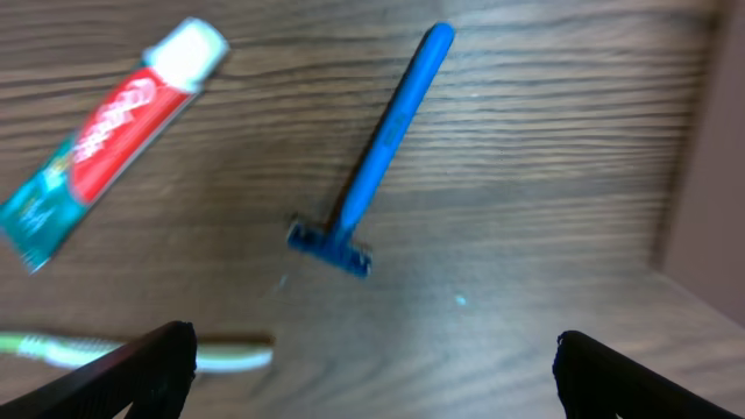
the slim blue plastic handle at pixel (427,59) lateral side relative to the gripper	Right.
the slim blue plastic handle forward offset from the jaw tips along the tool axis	90 mm.
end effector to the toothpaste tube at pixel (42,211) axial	82 mm.
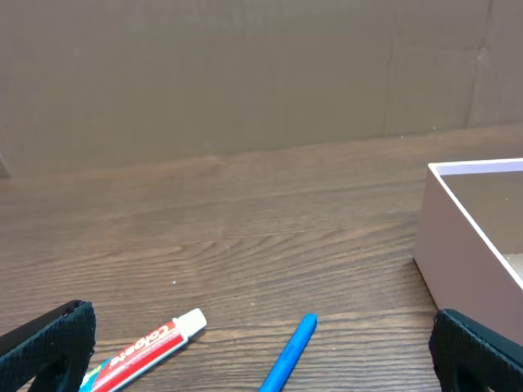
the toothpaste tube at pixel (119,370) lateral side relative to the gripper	Left.
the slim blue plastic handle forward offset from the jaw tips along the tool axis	103 mm.
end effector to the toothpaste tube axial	105 mm.
